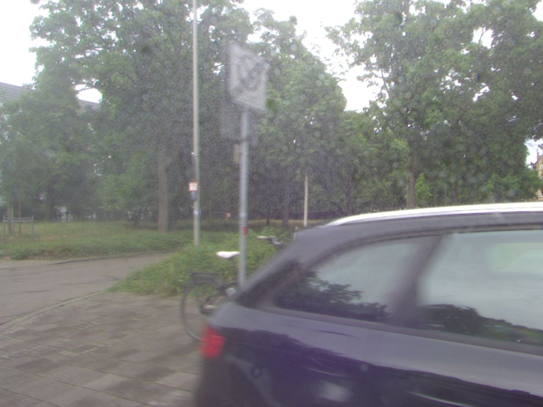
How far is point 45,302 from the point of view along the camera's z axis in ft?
27.3

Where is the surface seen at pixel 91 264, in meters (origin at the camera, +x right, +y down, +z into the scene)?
(-5.69, 1.89, 14.70)

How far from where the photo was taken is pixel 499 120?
611 inches

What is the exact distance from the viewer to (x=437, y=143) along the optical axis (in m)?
19.0

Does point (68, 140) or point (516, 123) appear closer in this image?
point (516, 123)

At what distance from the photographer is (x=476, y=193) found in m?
39.0

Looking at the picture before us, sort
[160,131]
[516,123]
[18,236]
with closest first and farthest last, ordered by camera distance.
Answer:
[516,123], [160,131], [18,236]

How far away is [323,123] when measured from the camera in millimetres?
12950

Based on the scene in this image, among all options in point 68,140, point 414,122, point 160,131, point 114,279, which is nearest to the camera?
point 114,279

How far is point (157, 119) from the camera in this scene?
68.0 feet

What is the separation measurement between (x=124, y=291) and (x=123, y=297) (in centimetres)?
82

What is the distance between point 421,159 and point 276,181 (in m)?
19.8

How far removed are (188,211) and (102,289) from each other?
172ft

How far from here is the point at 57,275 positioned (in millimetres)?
11841

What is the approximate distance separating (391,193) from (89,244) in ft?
179

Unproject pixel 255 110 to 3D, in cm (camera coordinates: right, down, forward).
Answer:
(-15, -98, 484)

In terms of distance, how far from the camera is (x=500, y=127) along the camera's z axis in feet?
57.8

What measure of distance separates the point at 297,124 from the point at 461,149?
1362cm

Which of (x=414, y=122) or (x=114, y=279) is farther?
(x=414, y=122)

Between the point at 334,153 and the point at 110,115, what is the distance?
475 inches

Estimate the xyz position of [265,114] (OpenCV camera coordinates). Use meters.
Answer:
(-0.05, -0.97, 5.00)

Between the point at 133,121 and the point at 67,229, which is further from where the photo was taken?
the point at 67,229

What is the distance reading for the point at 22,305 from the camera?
26.8 ft
